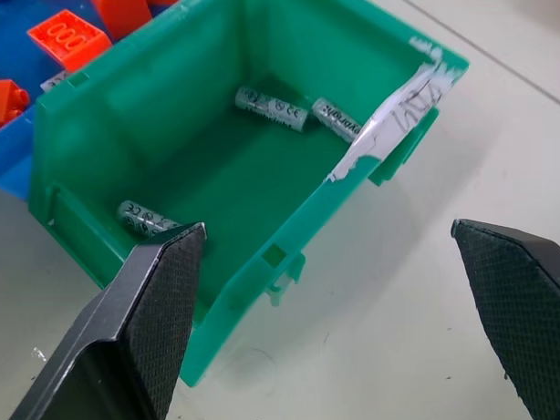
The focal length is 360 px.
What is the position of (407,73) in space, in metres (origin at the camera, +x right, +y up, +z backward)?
(0.065, 0.070, -0.184)

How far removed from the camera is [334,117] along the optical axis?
0.225 metres

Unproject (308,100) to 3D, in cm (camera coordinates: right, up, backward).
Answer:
(1.9, 7.3, -24.1)

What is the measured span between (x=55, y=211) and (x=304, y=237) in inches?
4.80

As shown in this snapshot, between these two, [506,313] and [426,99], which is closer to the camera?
[506,313]

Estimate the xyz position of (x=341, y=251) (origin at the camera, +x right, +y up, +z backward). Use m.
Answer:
(0.033, -0.023, -0.196)

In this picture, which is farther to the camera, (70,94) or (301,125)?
(301,125)

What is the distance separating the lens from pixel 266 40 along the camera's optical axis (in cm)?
22.4

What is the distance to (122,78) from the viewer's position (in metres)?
0.168

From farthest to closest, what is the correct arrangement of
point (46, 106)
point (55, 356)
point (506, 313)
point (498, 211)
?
point (498, 211), point (46, 106), point (506, 313), point (55, 356)

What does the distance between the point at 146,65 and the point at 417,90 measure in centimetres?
13.0

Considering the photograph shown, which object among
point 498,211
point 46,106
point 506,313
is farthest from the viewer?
point 498,211

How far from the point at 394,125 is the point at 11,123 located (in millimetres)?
179

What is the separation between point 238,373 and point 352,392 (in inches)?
2.19

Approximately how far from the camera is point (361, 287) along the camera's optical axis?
0.191 metres

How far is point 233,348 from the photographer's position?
0.579ft

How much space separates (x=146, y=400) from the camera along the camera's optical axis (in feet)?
0.203

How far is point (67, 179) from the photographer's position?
173 millimetres

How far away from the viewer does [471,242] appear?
0.306 ft

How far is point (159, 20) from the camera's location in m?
0.173

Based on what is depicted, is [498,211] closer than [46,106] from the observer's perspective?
No

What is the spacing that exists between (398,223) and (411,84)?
76 mm

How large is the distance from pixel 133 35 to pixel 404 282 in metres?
0.185
